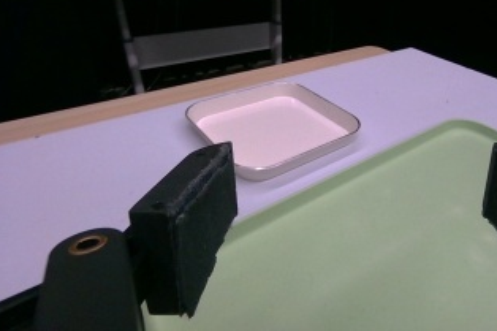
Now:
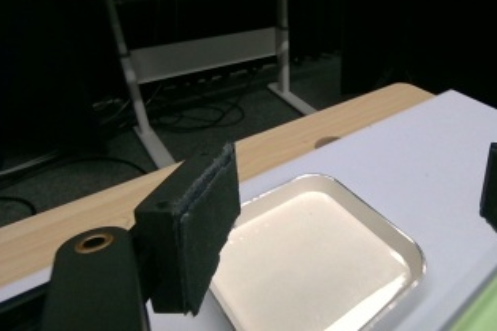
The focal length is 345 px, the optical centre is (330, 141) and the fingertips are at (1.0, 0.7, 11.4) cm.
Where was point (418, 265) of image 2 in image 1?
[355, 128]
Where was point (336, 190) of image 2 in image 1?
[301, 93]
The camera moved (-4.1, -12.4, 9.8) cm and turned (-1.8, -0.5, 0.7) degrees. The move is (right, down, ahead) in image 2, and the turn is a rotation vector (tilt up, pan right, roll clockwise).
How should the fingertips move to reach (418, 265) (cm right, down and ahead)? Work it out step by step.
Same point in image 1: (355, 128)
Lens distortion: small
With the camera's turn undone = (355, 128) rotated by (1.8, 0.5, -0.7) degrees = (358, 117)
Parallax in y = 117 - 265 = -148 px
Pixels from centre = 117 - 141 = -24 px
Depth = (focal length × move down - pixels from centre × move ahead) / parallax = (345 × (-12.4) - (-24) × 9.8) / (-148) = (-4278 - (-235.2)) / (-148) = -4042.8 / (-148) = 27.3 cm
Right of the camera = (x - centre x) × depth / focal length = (418 - 330) × 27.3 / 345 = 7.0 cm
Down from the camera = (y - centre y) × depth / focal length = (265 - 141) × 27.3 / 345 = 9.8 cm
Offset = (right, down, depth) - fingertips = (7.0, 9.8, 27.3) - (1.0, 0.7, 11.4) = (6.0, 9.1, 15.9) cm
If I closed now, would that point be between the fingertips? no
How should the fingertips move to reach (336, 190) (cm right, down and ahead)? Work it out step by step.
Same point in image 1: (301, 93)
Lens distortion: small
With the camera's turn undone = (301, 93) rotated by (1.8, 0.5, -0.7) degrees = (303, 82)
Parallax in y = 82 - 190 = -108 px
Pixels from centre = 82 - 141 = -59 px
Depth = (focal length × move down - pixels from centre × move ahead) / parallax = (345 × (-12.4) - (-59) × 9.8) / (-108) = (-4278 - (-578.2)) / (-108) = -3699.8 / (-108) = 34.3 cm
Right of the camera = (x - centre x) × depth / focal length = (336 - 330) × 34.3 / 345 = 0.6 cm
Down from the camera = (y - centre y) × depth / focal length = (190 - 141) × 34.3 / 345 = 4.9 cm
Offset = (right, down, depth) - fingertips = (0.6, 4.9, 34.3) - (1.0, 0.7, 11.4) = (-0.4, 4.2, 22.9) cm
If I closed now, would that point be between the fingertips? no
